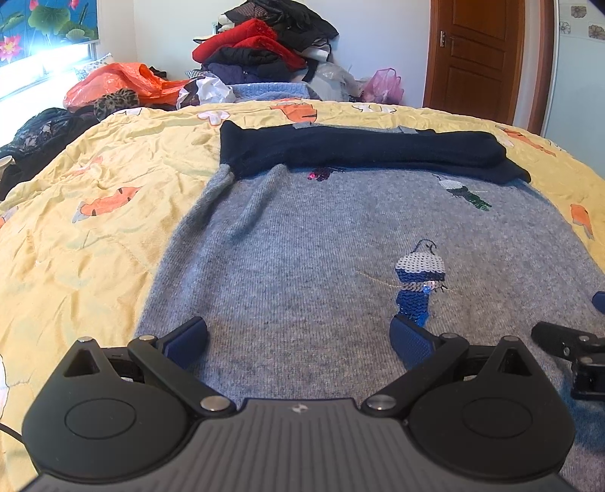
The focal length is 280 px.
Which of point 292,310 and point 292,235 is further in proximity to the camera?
point 292,235

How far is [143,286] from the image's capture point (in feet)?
0.544

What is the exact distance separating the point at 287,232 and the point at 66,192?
0.998ft

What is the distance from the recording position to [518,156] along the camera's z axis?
0.398 meters

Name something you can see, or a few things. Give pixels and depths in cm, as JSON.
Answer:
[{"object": "brown door", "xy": [477, 57], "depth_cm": 155.4}, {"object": "orange plastic bag", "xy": [114, 81], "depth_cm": 65.0}, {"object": "grey knit sweater", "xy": [303, 246], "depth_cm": 19.2}, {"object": "yellow bedspread", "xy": [95, 235], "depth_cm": 20.6}]

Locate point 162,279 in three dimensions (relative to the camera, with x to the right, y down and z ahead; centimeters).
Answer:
(-8.5, 1.7, 16.1)

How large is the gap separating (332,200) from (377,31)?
2.272m

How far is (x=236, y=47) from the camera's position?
1301mm

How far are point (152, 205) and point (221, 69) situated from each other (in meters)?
1.512

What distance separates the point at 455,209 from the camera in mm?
236

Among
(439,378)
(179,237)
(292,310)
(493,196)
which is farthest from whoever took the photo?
(493,196)

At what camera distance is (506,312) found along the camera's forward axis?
142 mm

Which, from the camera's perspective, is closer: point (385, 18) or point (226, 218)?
point (226, 218)

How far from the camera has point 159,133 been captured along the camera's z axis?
0.437m

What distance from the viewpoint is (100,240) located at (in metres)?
0.200

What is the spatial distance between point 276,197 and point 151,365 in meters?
0.187

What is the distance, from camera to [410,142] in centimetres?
33.1

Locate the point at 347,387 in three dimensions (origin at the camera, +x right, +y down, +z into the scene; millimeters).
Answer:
(22, 62, 118)
